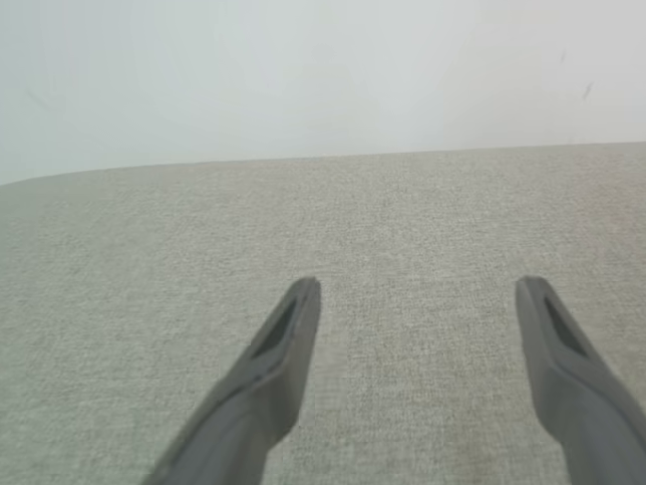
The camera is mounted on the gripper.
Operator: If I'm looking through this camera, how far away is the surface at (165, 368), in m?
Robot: approximately 0.209 m
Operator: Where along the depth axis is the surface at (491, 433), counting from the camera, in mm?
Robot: approximately 158 mm
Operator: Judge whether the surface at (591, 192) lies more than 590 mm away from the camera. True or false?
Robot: false
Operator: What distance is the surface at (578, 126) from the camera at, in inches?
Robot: approximately 21.0 in
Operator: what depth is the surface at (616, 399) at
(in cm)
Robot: approximately 6.7 cm
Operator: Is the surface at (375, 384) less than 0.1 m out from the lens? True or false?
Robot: false
